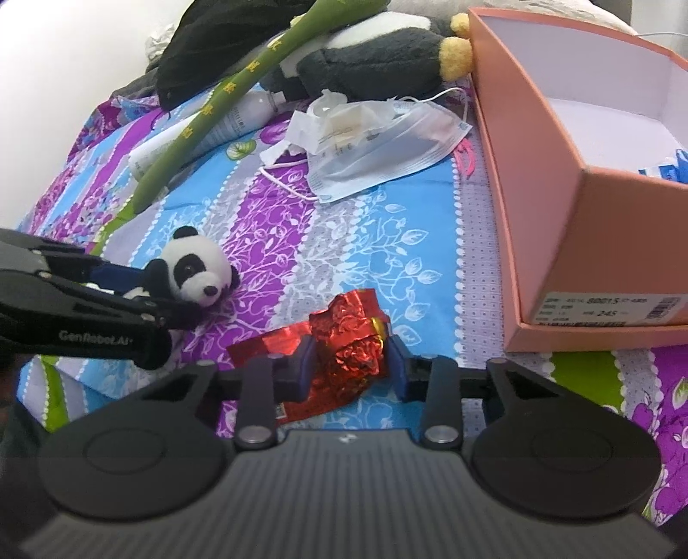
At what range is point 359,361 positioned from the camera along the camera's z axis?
13.6 centimetres

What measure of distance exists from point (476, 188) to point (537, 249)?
141 millimetres

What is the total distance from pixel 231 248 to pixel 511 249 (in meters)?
0.214

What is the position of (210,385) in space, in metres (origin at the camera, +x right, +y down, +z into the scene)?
(-0.037, 0.032, 0.075)

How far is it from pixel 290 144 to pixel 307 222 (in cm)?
9.9

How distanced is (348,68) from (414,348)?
297 mm

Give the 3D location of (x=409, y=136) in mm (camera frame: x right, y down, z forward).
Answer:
(51, -109, 252)

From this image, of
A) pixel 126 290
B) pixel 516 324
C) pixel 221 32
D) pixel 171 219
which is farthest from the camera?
pixel 221 32

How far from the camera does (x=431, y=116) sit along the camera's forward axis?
0.263 m

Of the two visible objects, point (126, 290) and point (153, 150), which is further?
point (153, 150)

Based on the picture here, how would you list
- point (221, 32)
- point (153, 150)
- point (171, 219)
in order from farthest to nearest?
point (221, 32)
point (153, 150)
point (171, 219)

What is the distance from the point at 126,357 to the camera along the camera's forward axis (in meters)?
0.116

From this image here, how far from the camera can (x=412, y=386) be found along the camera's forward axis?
9.5 cm

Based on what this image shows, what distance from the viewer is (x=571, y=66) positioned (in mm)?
265

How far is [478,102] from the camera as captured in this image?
0.882 ft

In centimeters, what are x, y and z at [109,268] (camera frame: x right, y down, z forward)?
(-16.5, 0.3, 17.6)

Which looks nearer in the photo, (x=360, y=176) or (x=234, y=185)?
(x=360, y=176)

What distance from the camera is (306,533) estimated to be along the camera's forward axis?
0.033m

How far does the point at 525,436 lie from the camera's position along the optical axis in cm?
5.0

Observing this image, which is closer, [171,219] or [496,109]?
[496,109]

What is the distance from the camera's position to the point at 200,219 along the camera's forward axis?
29.2 centimetres

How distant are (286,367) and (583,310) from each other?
12.6 cm

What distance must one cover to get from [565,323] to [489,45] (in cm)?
19.3
